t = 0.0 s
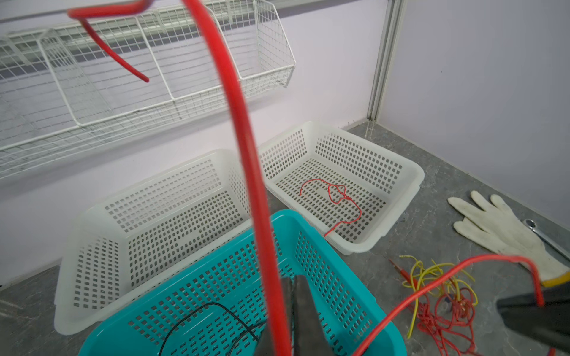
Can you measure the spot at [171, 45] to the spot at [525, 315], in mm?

574 millimeters

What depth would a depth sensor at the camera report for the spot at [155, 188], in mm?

492 millimeters

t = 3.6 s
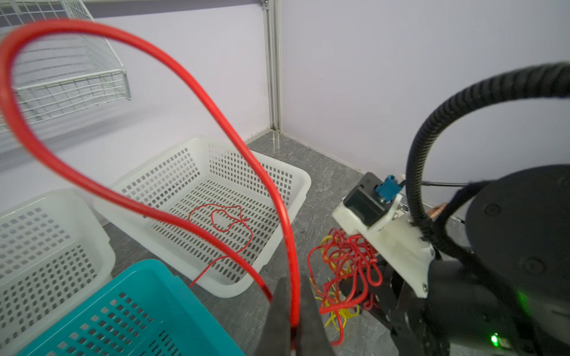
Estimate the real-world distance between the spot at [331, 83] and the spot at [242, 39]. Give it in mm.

283 millimeters

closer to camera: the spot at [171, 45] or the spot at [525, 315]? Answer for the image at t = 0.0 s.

The spot at [525, 315]

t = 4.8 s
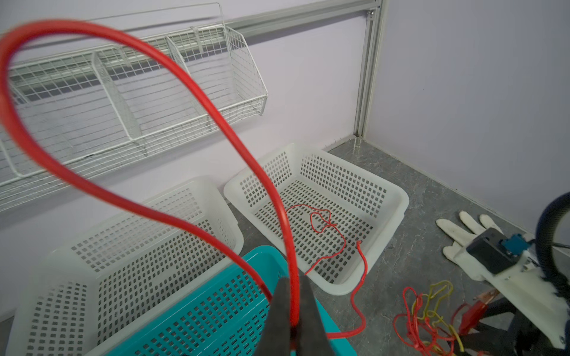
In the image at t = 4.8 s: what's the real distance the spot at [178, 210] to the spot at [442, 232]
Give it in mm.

639 millimeters

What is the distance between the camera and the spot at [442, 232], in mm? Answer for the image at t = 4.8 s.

458 millimeters

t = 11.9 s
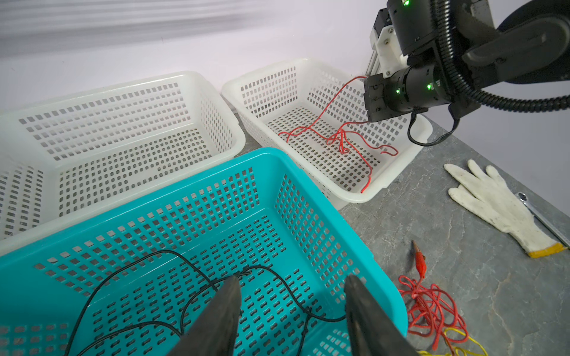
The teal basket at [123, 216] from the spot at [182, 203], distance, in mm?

61 millimeters

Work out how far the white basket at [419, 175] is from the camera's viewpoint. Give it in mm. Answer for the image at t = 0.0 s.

418 millimeters

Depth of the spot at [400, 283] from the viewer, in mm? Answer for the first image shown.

378 millimeters

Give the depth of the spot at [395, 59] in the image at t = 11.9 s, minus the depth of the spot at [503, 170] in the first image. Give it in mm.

-235 millimeters

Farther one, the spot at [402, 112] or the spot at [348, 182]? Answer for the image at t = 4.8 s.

The spot at [402, 112]

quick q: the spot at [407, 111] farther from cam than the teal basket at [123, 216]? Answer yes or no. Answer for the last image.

Yes

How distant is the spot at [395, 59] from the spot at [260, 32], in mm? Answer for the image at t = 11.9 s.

322 millimeters

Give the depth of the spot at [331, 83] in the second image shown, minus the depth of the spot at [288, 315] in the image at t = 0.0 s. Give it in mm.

521 millimeters

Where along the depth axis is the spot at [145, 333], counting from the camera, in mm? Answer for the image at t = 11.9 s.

247 millimeters

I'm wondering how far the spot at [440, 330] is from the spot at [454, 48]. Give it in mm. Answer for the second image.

472 millimeters

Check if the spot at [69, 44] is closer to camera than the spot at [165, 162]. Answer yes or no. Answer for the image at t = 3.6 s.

Yes

